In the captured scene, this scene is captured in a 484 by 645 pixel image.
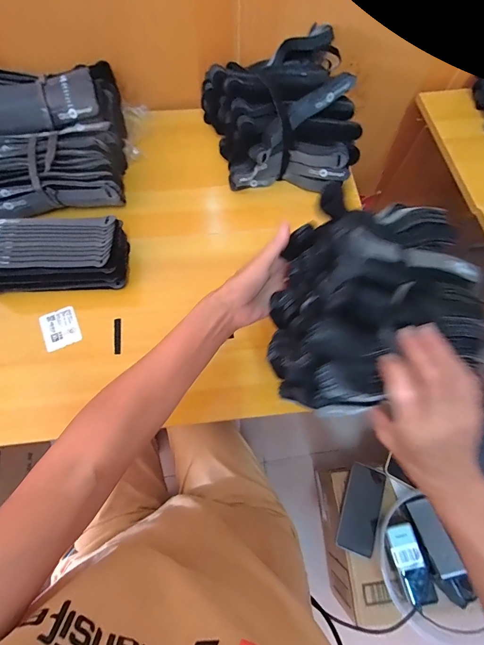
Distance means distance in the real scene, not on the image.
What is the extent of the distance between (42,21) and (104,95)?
0.55 metres

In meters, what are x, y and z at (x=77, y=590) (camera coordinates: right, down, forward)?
(-0.108, 0.177, 0.219)

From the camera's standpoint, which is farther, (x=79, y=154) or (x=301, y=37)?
(x=301, y=37)

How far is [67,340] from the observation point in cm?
47.6

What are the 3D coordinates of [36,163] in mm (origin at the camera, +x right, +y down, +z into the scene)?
(-300, -232, 486)

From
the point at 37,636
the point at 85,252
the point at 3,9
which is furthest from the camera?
the point at 3,9

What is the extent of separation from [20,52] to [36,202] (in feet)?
2.08

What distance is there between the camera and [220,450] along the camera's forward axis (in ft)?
1.68

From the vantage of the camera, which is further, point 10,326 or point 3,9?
point 3,9

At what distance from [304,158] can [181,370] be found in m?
0.41

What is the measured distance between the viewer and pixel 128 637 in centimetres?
20.6

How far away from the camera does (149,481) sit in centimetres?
53.1

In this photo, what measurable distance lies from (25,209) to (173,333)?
356 millimetres

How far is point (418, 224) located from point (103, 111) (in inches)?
20.11

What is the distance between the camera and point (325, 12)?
564 mm

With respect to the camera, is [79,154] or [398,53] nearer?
[79,154]

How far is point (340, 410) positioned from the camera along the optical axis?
27.2cm

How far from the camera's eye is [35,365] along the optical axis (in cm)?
48.6

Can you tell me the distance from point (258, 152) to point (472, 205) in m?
0.39

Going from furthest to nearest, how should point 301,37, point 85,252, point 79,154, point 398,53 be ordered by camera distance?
1. point 398,53
2. point 301,37
3. point 79,154
4. point 85,252

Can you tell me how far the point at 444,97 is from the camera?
68.3cm

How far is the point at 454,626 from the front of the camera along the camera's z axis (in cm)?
56.7

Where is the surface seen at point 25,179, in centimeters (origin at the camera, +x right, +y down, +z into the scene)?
(-31.7, -20.9, 48.6)
